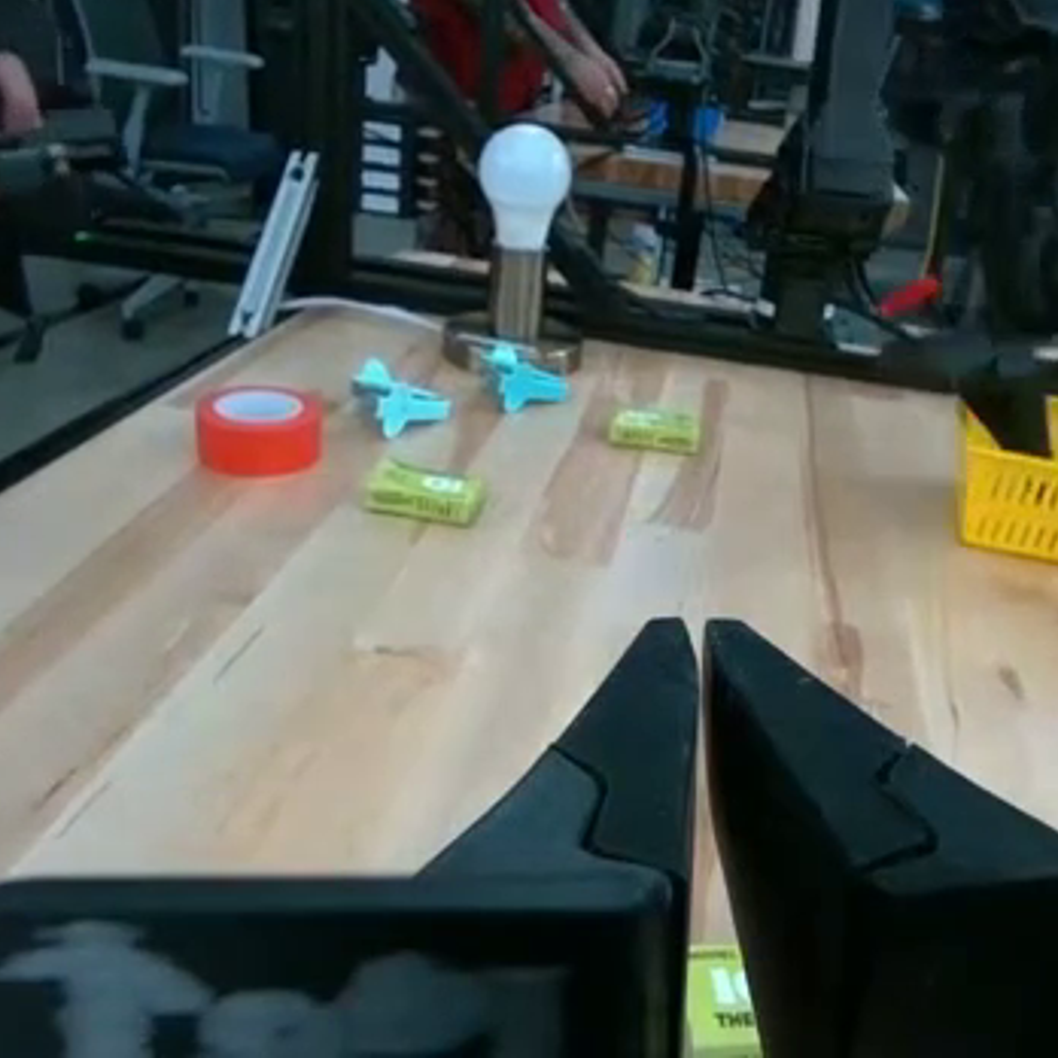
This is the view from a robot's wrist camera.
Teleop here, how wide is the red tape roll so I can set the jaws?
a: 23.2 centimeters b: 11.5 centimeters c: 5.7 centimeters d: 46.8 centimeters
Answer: c
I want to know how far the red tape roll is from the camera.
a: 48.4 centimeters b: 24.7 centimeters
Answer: a
